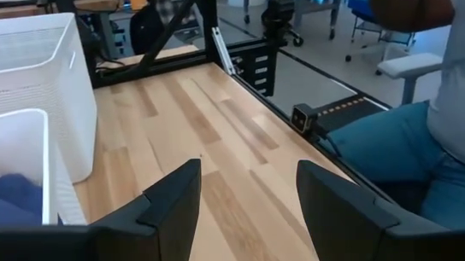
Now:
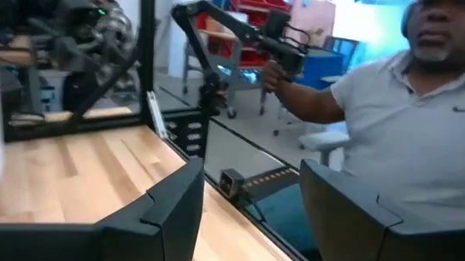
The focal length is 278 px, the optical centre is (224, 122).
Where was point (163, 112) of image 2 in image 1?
[229, 47]
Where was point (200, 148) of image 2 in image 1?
[268, 81]
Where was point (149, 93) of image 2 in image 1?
[214, 29]
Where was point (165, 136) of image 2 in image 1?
[232, 72]
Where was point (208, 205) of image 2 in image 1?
[279, 139]
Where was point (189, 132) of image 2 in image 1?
[257, 67]
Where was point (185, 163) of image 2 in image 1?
[254, 98]
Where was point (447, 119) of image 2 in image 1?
out of view
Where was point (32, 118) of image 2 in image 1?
[113, 66]
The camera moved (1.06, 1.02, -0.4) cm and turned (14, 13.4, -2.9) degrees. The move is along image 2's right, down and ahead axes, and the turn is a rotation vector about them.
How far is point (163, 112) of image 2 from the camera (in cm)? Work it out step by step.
In image 1: (229, 47)
Lens distortion: small
Without the rotation = (229, 47) rotated by (-14, -13.4, 2.9) degrees = (166, 115)
Disparity in x = 166 − 163 = 3 px, too small to triangulate
Depth by eye ≈ 108.6 cm
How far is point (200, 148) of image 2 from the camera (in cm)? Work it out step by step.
In image 1: (268, 81)
Lens distortion: small
Without the rotation = (268, 81) rotated by (-14, -13.4, 2.9) degrees = (202, 150)
Disparity in x = 202 − 200 = 2 px, too small to triangulate
Depth by eye ≈ 117.7 cm
